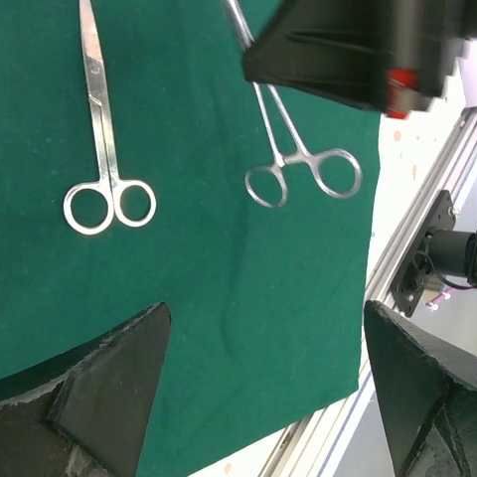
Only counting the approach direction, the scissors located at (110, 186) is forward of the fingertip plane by nine centimetres.
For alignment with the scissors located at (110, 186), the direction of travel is left.
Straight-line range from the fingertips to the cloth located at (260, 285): seventeen centimetres.
